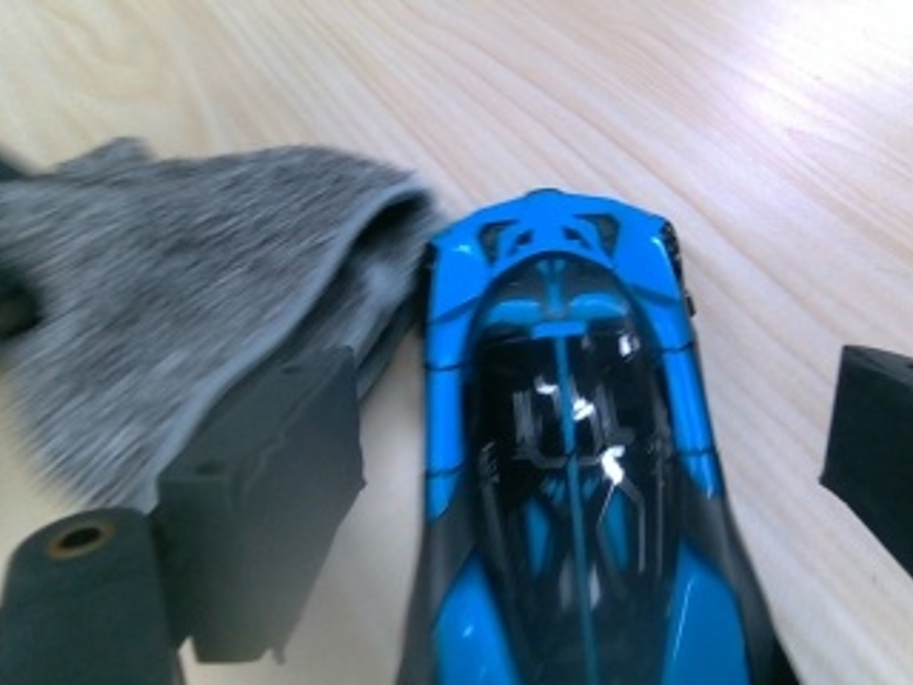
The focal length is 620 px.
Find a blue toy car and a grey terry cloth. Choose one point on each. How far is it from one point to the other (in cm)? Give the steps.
Blue toy car: pixel (586, 580), depth ~ 10.8 cm
Grey terry cloth: pixel (201, 264), depth ~ 14.8 cm
Difference across the image ~ 10.8 cm
Depth difference = 14.8 - 10.8 = 4.0 cm
Straight-line distance = sqrt(difference across the image**2 + depth difference**2) = sqrt(10.8**2 + 4.0**2) = 11.5 cm
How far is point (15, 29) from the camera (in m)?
0.279
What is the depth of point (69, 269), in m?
0.144
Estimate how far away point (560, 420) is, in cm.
12.1
